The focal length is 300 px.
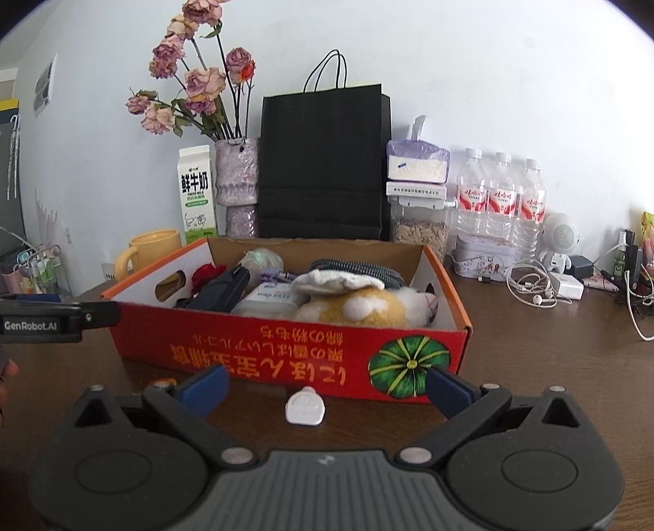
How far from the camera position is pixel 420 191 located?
0.438 meters

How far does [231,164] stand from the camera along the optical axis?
0.568 m

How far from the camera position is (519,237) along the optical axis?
0.500m

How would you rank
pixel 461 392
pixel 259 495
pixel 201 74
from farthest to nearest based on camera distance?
pixel 201 74, pixel 461 392, pixel 259 495

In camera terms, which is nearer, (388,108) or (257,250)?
(257,250)

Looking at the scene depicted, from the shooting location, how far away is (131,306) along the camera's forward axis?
0.226 m

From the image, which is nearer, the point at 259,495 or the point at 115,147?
the point at 259,495

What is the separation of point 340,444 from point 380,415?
0.134 ft

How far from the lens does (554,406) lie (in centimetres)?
6.8

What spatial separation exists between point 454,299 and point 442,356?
0.056 meters

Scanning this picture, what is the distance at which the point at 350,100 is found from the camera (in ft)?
1.502

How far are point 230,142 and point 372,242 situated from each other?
1.254 ft

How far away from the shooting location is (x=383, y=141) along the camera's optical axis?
466 mm

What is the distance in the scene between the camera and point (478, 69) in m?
0.428

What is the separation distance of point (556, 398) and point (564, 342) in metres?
0.310

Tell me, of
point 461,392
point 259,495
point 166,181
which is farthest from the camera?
point 166,181

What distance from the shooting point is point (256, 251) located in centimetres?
41.6

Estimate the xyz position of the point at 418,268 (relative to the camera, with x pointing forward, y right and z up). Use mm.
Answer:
(394, 121, 36)

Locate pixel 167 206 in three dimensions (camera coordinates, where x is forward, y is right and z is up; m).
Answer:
(0.835, -0.504, 0.280)

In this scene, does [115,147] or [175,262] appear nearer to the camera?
[175,262]

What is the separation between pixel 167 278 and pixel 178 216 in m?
0.586

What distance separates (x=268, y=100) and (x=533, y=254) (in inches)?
24.00

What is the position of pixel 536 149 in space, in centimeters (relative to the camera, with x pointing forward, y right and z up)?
(45.3, 41.9, 29.2)
